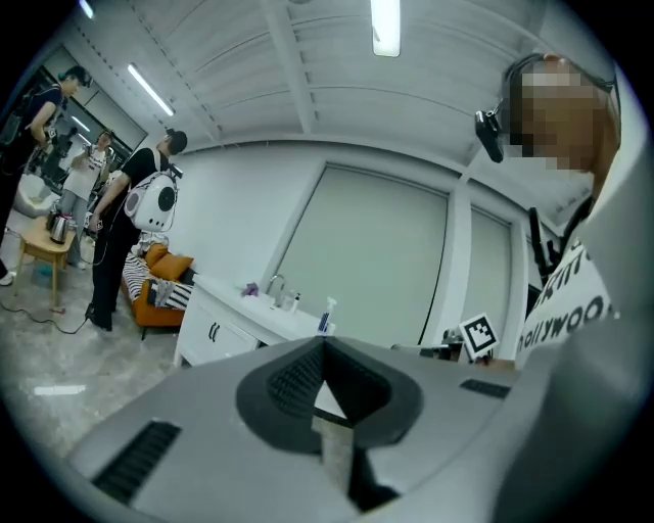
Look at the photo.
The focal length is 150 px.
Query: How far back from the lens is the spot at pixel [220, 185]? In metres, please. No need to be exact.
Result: 1.92 m
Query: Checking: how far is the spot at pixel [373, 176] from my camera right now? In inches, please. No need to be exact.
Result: 67 in
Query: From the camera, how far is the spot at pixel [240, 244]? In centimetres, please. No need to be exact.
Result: 153 cm
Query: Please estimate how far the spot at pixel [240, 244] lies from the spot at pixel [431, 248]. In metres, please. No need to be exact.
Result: 2.00 m
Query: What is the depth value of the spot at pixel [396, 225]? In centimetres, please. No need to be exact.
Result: 151 cm
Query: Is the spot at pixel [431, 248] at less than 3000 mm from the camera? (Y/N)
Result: Y
